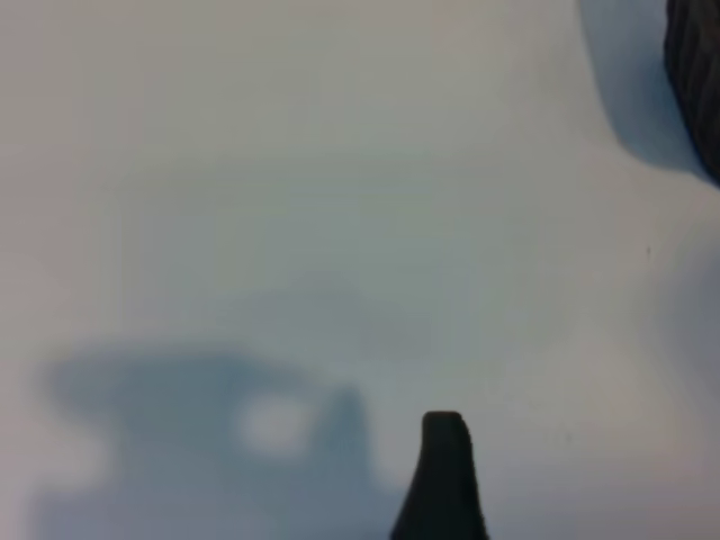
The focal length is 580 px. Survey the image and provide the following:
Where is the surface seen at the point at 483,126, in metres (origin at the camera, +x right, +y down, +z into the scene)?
(0.089, -0.099, 0.449)

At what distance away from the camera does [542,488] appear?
32.6cm

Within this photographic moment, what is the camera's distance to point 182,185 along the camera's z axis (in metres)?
0.410

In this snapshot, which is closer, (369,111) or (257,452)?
(257,452)

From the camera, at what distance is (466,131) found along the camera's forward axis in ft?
1.464

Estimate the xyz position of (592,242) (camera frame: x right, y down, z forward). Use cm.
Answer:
(15.5, -0.9, 40.3)

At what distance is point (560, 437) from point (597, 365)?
53 millimetres

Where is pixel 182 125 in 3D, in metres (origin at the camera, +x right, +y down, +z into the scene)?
(-0.137, -0.097, 0.435)

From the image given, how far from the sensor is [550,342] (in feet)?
1.203

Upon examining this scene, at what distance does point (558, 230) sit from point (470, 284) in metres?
0.078

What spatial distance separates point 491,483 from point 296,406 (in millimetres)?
118

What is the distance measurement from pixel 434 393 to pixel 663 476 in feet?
0.444

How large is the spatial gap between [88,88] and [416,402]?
0.340 metres

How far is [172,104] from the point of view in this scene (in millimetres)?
444

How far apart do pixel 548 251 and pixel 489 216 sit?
46mm

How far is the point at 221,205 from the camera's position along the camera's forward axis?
1.324 ft

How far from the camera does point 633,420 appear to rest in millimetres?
347

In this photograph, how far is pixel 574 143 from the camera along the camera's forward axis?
17.49 inches

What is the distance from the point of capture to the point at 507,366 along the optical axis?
0.358 meters
